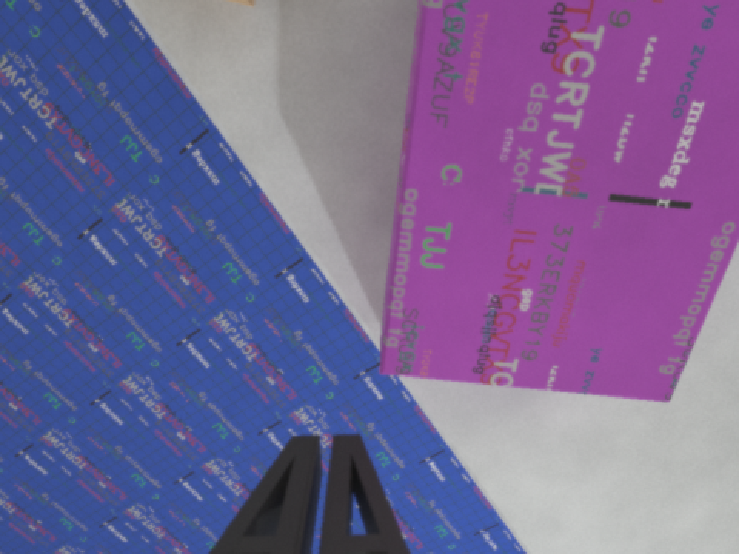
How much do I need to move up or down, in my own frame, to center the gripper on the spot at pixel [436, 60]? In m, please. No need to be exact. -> 0.07 m up.
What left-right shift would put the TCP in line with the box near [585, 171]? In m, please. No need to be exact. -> 0.05 m right.
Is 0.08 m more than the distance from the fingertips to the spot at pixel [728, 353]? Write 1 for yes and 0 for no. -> 0
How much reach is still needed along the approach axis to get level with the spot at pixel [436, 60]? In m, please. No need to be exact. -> Roughly 0.02 m.
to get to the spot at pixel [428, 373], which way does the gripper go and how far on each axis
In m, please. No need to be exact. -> 0.02 m right, 0.01 m up and 0.02 m forward.
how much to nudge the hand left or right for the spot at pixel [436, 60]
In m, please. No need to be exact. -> 0.02 m right.
